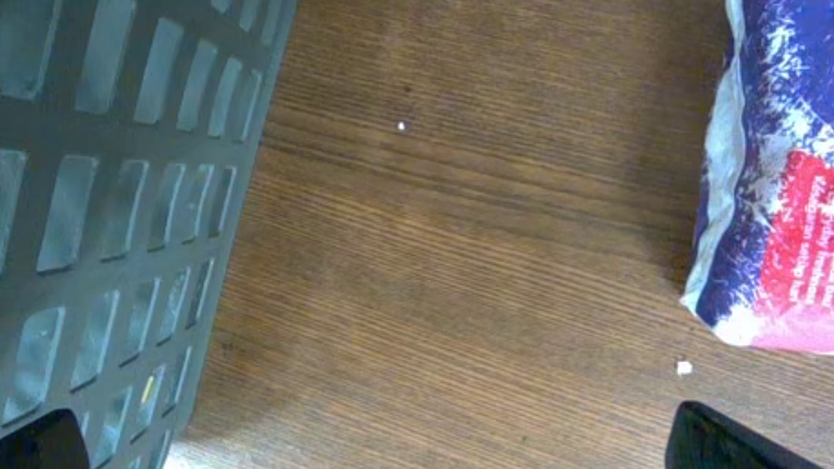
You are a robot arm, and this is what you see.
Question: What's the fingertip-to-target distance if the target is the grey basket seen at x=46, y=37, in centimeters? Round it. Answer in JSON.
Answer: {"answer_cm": 10}

